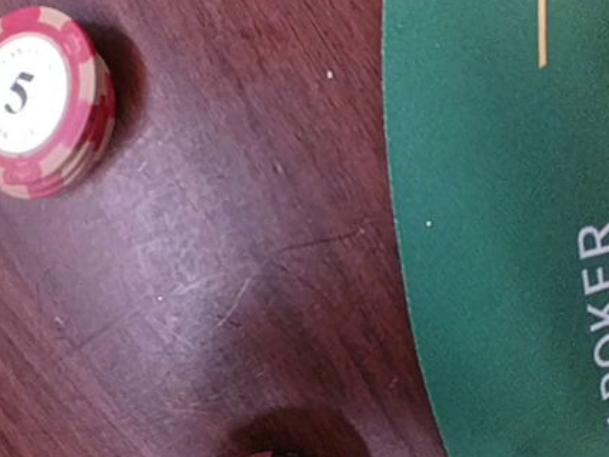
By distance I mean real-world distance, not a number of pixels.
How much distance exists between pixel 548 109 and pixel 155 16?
3.57 inches

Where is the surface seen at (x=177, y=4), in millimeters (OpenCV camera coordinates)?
(-29, -51, 100)

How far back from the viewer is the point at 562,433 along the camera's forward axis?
105 millimetres

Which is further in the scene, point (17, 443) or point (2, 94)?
point (17, 443)

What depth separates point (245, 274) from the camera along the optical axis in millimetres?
107

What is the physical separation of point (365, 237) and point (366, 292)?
1.2 cm

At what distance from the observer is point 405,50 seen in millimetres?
97

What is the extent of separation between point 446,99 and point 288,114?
0.111ft

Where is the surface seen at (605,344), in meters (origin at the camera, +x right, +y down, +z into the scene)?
(0.075, 0.028, 0.102)

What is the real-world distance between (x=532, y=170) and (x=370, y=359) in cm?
5.6

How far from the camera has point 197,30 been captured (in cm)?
10.1

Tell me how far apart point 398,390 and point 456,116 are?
0.064 meters

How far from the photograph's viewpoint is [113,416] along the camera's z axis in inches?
4.48

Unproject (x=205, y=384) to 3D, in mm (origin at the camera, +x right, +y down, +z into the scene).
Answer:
(-24, 37, 111)

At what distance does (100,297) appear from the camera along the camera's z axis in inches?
4.33

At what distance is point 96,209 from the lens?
107 mm

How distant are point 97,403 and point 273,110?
8.6cm

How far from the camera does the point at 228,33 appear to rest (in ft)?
0.330

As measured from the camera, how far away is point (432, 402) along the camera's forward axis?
0.107 m
